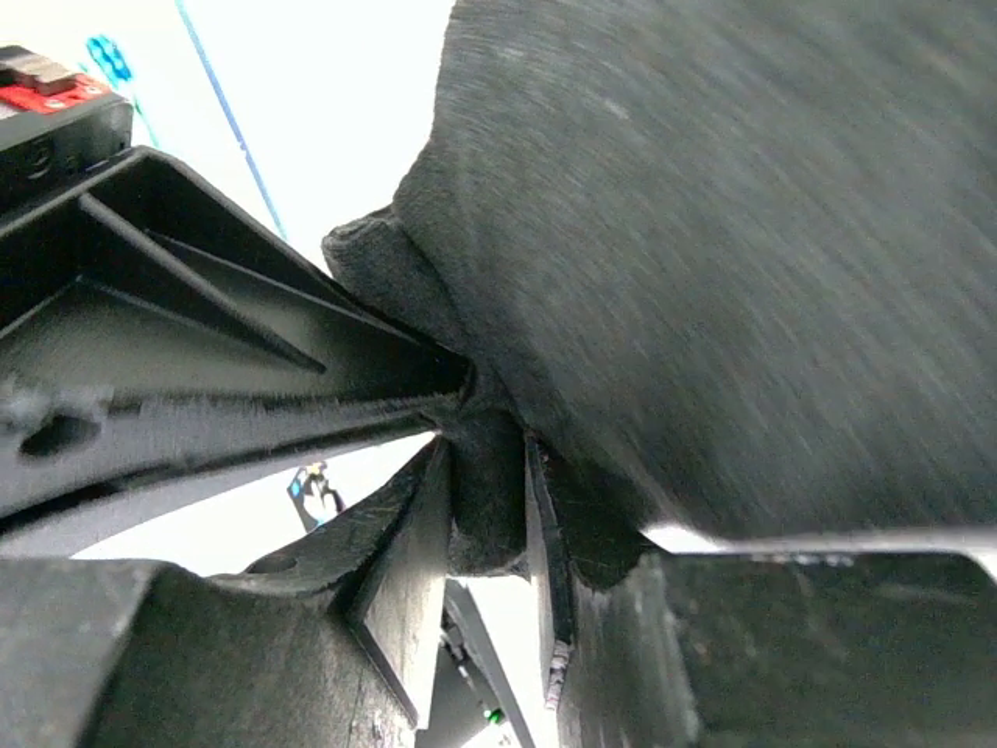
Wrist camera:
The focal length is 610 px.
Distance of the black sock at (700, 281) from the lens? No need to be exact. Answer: 8 cm
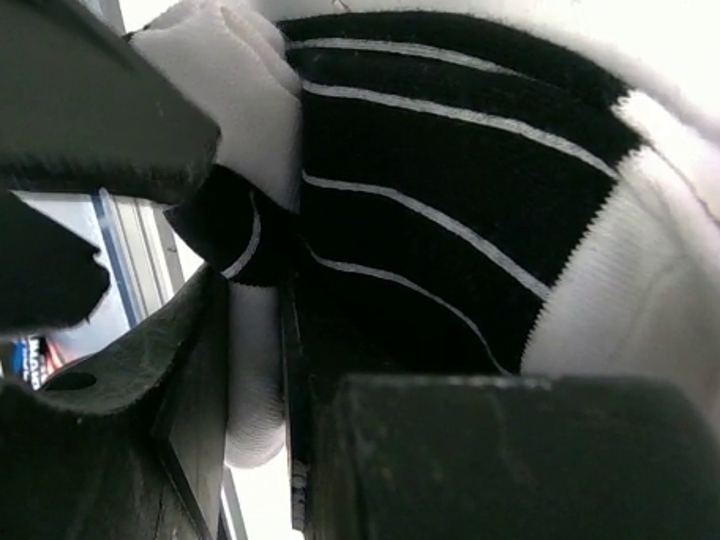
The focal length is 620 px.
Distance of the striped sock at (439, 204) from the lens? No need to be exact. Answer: 9 cm
